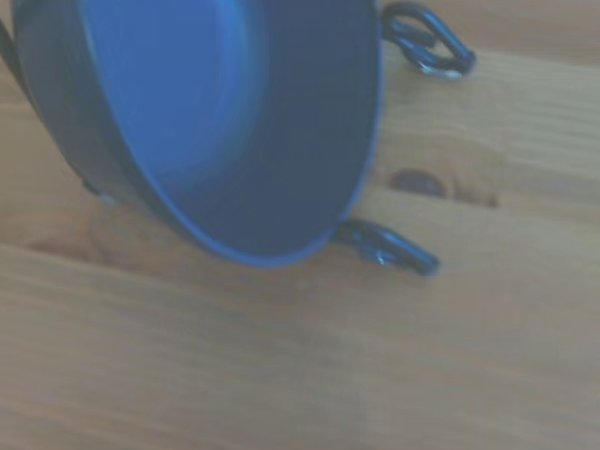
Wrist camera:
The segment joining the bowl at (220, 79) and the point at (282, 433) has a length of 12 cm.
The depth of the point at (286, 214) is 23 cm.
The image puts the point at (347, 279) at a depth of 25 cm.
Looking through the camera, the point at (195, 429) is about 24 cm away.
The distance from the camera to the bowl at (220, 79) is 25 cm.
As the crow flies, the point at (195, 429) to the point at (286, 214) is 8 cm.
